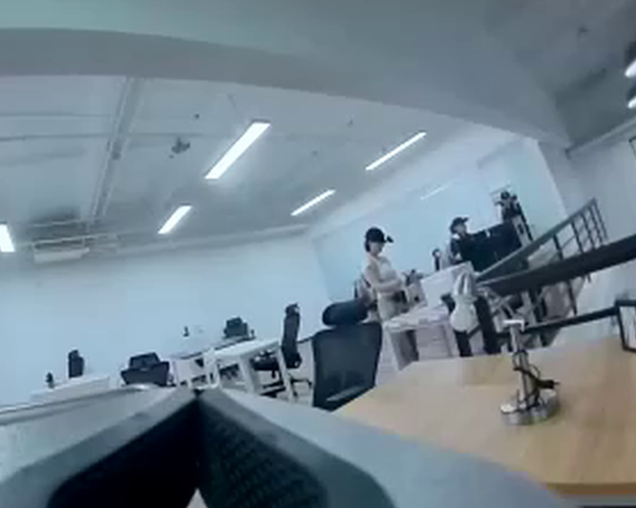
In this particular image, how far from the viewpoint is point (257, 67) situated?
1.286 meters

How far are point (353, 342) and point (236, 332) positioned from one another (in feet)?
14.576

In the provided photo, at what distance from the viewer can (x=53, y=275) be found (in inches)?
176.85

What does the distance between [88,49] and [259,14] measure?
0.755m

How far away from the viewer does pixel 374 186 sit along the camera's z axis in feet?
21.614

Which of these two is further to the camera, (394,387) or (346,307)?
(346,307)

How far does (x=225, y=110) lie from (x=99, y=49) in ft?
10.711

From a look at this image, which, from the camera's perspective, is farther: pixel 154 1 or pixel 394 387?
pixel 394 387

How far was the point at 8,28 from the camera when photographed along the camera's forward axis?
57.2 centimetres

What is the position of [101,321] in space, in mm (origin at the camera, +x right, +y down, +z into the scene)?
(-3425, 1202, 4859)

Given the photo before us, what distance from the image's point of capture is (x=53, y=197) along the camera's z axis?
12.337ft

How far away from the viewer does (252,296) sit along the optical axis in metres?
6.536

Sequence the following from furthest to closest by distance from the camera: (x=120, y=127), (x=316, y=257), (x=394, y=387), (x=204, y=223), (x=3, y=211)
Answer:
(x=316, y=257) → (x=204, y=223) → (x=3, y=211) → (x=120, y=127) → (x=394, y=387)

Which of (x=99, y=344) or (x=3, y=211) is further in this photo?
(x=99, y=344)

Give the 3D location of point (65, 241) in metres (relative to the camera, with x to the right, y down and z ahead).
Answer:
(-3.996, -0.127, 4.543)

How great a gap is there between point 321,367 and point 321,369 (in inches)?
0.53

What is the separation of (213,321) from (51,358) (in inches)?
112.78

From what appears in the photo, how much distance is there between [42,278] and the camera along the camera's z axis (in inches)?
171.91

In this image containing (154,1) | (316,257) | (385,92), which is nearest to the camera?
(154,1)

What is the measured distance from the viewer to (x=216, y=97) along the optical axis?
3539 millimetres

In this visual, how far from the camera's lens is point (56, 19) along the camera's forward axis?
26.57 inches

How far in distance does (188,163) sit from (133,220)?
1555 mm

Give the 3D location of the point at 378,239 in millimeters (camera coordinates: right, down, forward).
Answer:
(611, -145, 3613)
